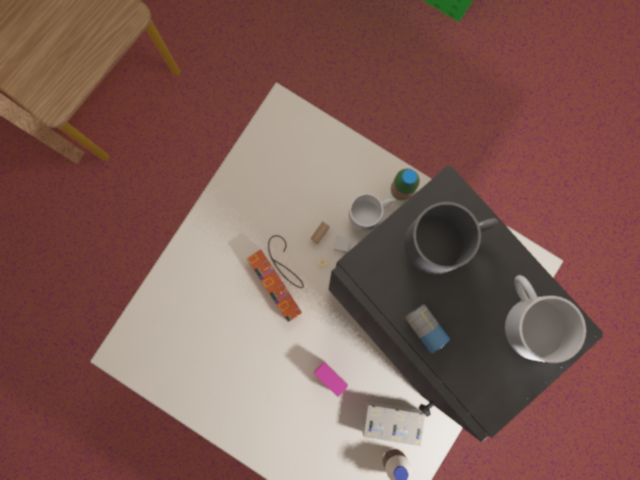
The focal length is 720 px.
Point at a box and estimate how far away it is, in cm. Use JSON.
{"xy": [274, 285], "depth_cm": 160.0}
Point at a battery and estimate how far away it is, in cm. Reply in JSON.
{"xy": [427, 328], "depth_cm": 98.8}
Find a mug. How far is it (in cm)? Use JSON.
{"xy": [444, 238], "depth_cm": 103.1}
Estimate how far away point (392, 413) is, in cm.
153.5
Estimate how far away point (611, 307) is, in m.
2.37
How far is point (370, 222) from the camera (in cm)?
165.5
